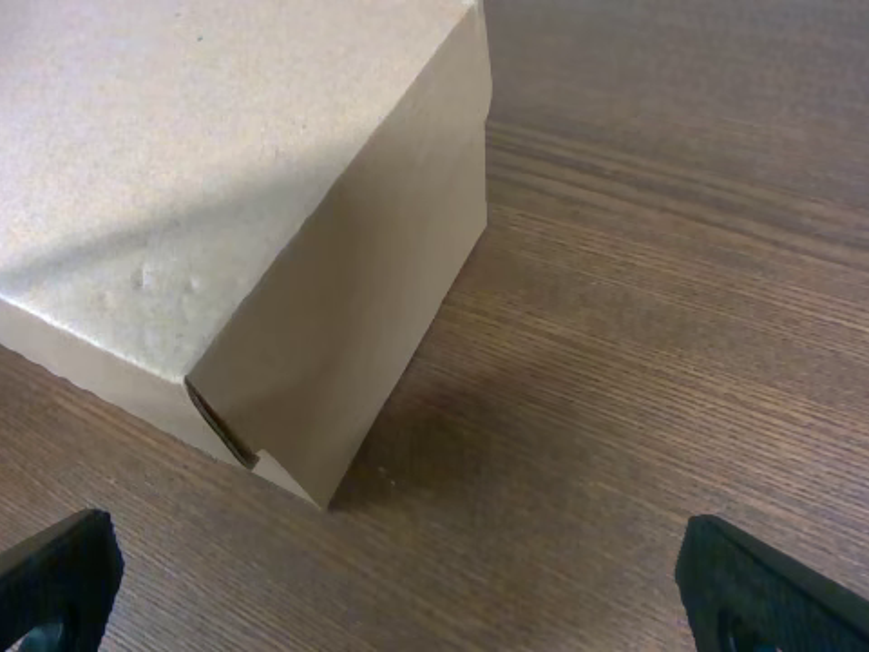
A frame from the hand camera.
### Alignment to the box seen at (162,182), two components please: lateral and vertical. In inches, please. Answer in JSON. Positive means left and up.
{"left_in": 2.2, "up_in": 1.7}

### How far forward of the tool tip is the box, along the tool axis? In inches, please. Answer in JSON.
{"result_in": 2.6}

